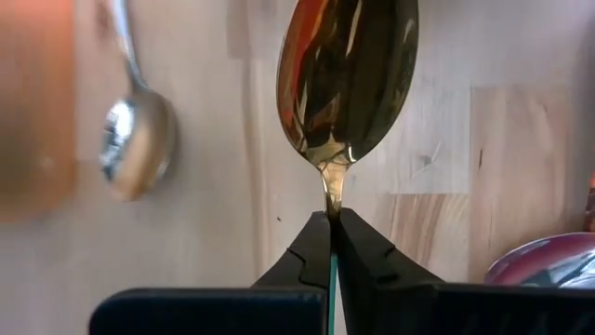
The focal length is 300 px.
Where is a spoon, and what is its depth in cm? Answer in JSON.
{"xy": [350, 47], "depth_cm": 8.9}
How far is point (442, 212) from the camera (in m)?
0.14
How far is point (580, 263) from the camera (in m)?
0.13
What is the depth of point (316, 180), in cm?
14.0
